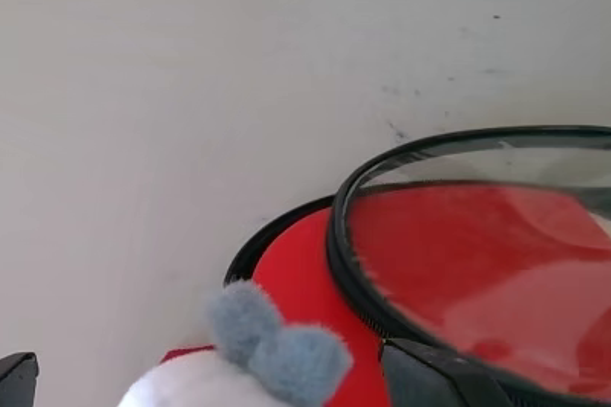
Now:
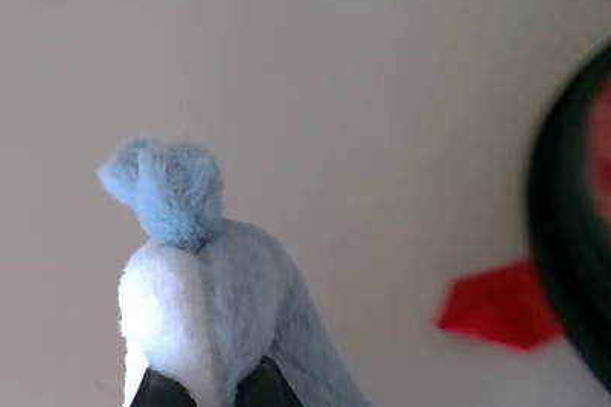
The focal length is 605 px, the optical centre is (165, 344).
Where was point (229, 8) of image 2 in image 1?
[72, 148]
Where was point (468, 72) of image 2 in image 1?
[218, 222]
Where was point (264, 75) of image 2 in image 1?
[86, 194]
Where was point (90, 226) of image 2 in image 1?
out of view
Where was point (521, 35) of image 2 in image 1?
[252, 209]
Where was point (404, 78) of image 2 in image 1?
[178, 217]
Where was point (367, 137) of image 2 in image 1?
[147, 246]
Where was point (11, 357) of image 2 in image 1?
out of view
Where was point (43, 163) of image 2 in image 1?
out of view
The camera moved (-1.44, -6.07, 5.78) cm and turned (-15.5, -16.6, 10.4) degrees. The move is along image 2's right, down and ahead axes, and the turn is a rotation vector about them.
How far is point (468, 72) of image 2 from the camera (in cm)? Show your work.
Match in image 1: (218, 222)
Lens distortion: small
With the camera's turn undone = (218, 222) rotated by (15.5, 16.6, -10.4) degrees = (376, -6)
Parallax in x = 376 - 468 = -92 px
Pixels from centre = 376 - 165 = 211 px
Depth = (focal length · move right - pixels from centre · move ahead) / parallax = (605 · (-1.44) - 211 · 5.78) / (-92) = (-871.2 - 1219.58) / (-92) = -2090.78 / (-92) = 22.7 cm
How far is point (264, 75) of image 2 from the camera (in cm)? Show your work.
Match in image 1: (86, 194)
Lens distortion: small
With the camera's turn undone = (86, 194) rotated by (15.5, 16.6, -10.4) degrees = (219, 6)
Parallax in y = 6 - 75 = -69 px
Pixels from centre = 6 - 344 = -338 px
Depth = (focal length · move down - pixels from centre · move ahead) / parallax = (605 · (-6.07) - (-338) · 5.78) / (-69) = (-3672.35 - (-1953.64)) / (-69) = -1718.71 / (-69) = 24.9 cm
